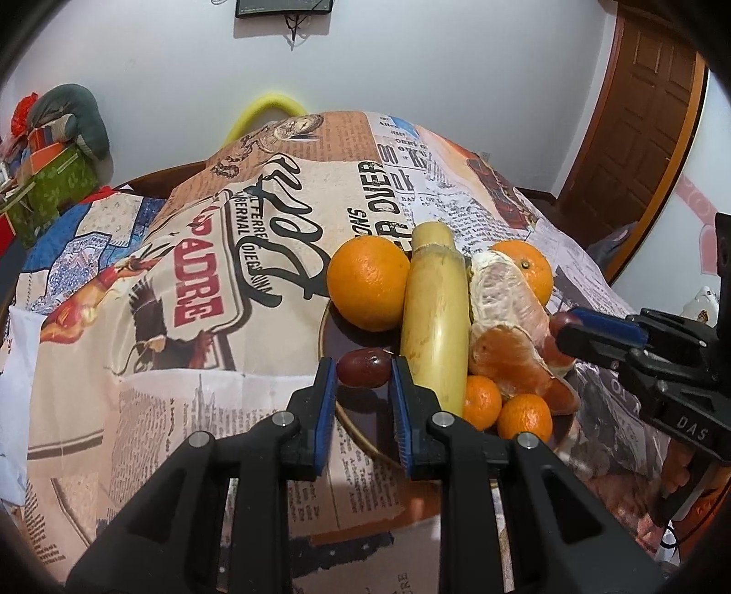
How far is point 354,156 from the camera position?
1.308 ft

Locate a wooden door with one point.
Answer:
[640,114]

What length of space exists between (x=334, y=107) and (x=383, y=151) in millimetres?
964

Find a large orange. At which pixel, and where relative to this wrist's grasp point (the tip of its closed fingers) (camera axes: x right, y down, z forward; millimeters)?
(368, 284), offset (1, -41, 28)

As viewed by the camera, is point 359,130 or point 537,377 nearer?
point 537,377

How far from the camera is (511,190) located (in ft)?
1.609

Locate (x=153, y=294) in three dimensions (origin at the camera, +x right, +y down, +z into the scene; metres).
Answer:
(-0.168, 0.000, 0.175)

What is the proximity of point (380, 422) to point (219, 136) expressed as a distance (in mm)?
1406

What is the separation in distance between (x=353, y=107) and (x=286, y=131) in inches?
37.24

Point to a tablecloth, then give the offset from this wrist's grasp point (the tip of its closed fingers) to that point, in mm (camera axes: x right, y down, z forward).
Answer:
(182, 320), offset (-128, -17, 35)

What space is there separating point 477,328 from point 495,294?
0.043 meters

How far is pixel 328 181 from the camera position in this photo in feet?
1.171

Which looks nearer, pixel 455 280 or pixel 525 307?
pixel 455 280

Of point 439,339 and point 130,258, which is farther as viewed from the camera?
point 130,258

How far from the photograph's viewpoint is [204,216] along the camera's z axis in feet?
0.962

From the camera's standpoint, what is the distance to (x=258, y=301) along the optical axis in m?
0.187

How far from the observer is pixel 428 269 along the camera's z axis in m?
0.146

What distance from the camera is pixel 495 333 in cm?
13.0

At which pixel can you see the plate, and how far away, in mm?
[361,438], 128 mm

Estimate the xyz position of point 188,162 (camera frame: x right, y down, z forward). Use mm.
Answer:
(-881, -651, 1067)

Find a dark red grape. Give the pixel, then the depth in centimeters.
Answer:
(363, 368), 11.8 centimeters

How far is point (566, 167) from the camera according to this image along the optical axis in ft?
5.372
